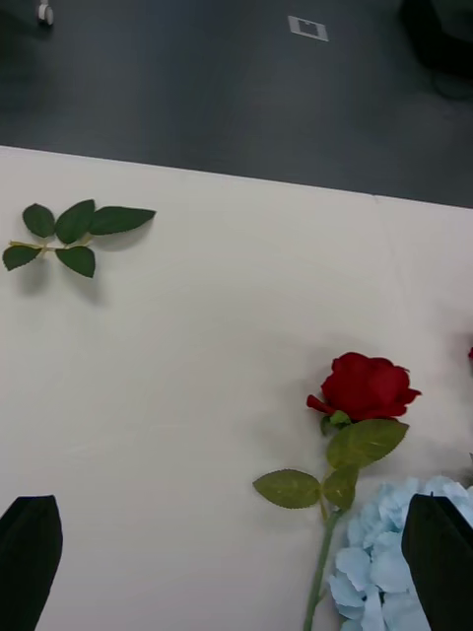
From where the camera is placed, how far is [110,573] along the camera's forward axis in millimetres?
280

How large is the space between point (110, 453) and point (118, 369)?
0.231 ft

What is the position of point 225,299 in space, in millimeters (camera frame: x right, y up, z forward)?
(-9, 17, 397)

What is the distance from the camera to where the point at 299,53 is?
1.93 meters

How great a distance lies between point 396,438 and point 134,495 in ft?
0.72

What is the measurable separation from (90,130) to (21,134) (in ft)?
0.76

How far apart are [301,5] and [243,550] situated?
266.2 cm

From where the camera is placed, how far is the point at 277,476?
335mm

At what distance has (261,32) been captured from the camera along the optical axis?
192.5 cm

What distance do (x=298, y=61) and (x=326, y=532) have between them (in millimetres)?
2155

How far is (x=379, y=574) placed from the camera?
276 mm

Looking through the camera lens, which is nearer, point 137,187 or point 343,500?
point 343,500

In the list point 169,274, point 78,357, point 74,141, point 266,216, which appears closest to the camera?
point 78,357

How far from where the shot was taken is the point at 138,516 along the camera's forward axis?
299mm

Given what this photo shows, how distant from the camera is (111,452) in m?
0.31

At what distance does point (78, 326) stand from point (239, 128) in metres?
1.50

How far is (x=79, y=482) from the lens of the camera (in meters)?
0.30

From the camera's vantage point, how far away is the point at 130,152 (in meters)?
1.42

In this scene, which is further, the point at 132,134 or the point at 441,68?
the point at 441,68

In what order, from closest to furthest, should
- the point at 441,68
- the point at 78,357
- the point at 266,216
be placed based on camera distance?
the point at 78,357 < the point at 266,216 < the point at 441,68

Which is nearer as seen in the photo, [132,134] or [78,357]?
[78,357]

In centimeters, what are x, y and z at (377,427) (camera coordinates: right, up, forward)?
(12.1, -9.4, 32.4)

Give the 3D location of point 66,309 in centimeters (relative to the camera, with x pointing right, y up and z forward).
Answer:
(-15.2, 0.6, 35.0)
